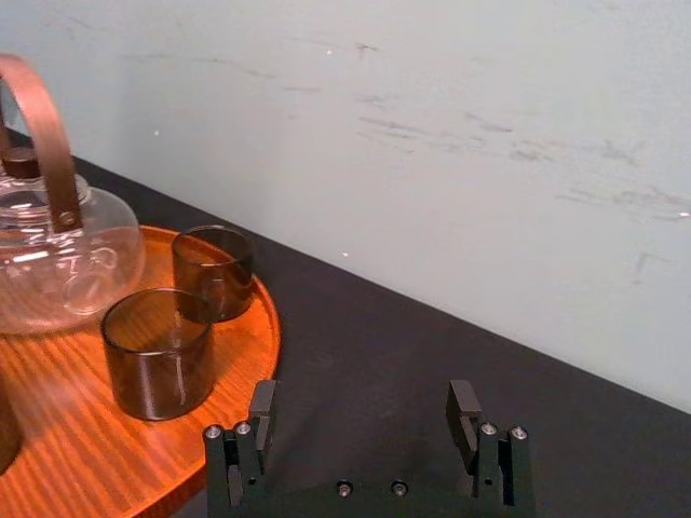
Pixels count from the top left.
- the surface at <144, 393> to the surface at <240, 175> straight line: 12 in.
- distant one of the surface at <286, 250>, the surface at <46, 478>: The surface at <286, 250>.
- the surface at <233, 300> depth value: 14 in.
